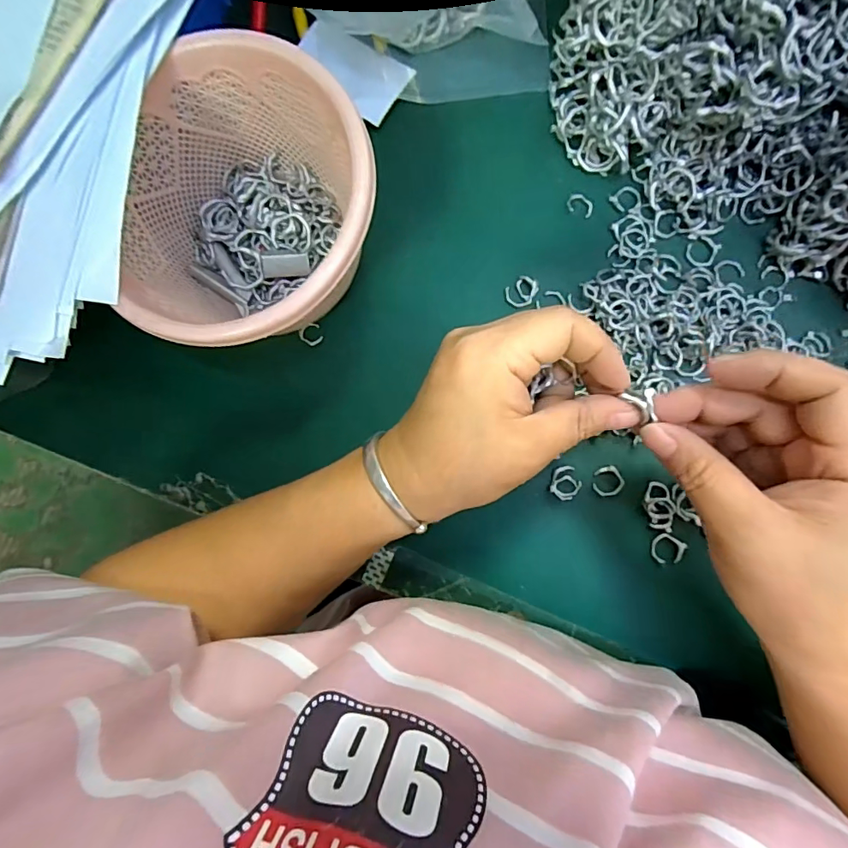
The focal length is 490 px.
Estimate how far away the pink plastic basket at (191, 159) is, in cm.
27.4
